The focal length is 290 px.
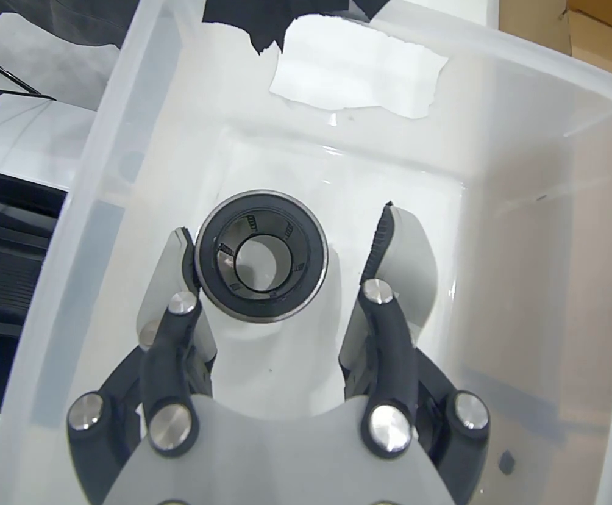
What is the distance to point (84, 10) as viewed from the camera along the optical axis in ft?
0.859

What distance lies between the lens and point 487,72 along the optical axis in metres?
0.109

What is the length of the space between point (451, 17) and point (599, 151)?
8.5 centimetres

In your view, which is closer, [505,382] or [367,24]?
[367,24]

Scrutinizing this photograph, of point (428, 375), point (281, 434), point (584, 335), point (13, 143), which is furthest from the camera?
point (13, 143)

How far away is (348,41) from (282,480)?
0.451 feet

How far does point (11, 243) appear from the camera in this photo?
0.417 metres

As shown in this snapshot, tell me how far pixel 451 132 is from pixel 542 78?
0.160 feet

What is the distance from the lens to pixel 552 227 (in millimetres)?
133

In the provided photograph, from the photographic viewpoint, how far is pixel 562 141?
0.131m

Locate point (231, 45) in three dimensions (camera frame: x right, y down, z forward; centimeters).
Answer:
(-3.3, -9.2, 11.9)

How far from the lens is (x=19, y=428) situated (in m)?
0.072

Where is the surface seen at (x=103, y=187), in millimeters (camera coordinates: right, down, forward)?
(-62, -19, 83)

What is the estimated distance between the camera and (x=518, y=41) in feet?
0.319

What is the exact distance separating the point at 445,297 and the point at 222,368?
0.474ft

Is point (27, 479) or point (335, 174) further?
point (335, 174)

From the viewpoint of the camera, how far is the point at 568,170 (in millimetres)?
128
